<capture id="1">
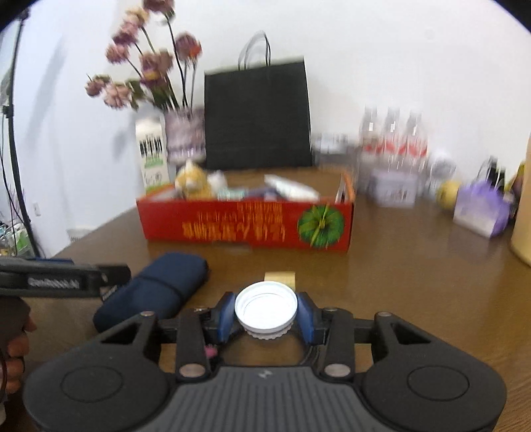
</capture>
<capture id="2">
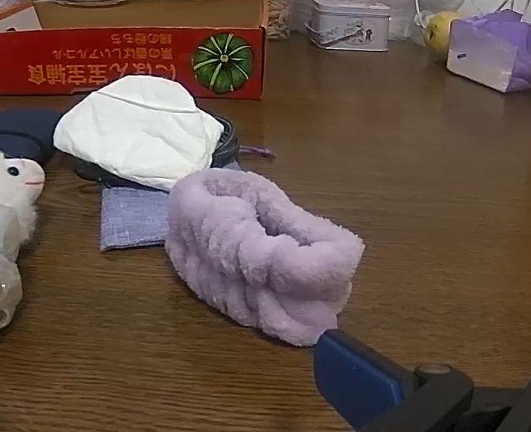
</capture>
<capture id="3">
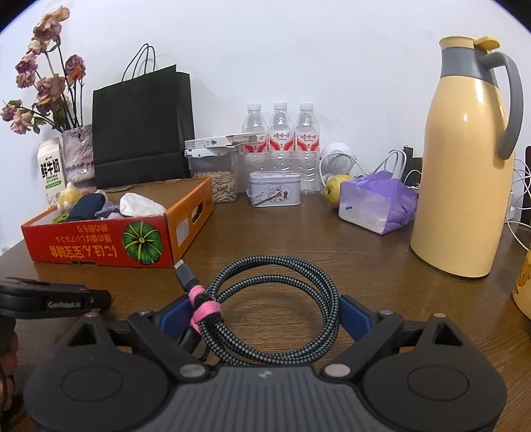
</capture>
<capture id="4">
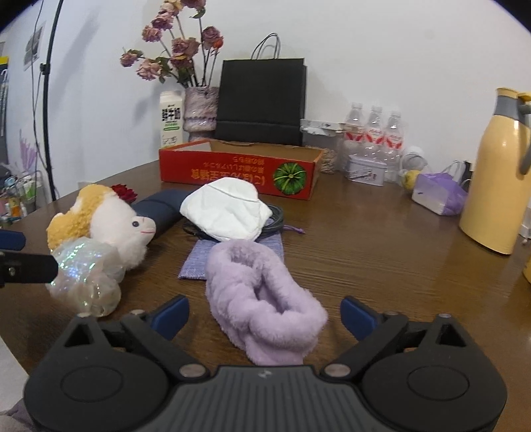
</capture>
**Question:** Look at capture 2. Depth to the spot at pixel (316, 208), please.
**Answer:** roughly 13.9 inches

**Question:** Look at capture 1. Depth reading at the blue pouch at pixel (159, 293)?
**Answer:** roughly 8.1 inches

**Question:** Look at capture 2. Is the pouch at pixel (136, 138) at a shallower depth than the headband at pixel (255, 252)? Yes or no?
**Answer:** no

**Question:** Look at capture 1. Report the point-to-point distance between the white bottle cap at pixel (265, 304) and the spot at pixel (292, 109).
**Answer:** roughly 18.6 inches

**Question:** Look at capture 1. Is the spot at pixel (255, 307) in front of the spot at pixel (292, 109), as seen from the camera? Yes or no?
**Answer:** yes

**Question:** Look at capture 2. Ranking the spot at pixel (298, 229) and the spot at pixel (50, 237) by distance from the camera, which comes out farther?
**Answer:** the spot at pixel (50, 237)

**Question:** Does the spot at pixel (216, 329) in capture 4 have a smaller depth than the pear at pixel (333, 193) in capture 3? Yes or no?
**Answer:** yes

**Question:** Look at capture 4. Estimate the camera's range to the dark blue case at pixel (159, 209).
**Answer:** roughly 11.3 inches

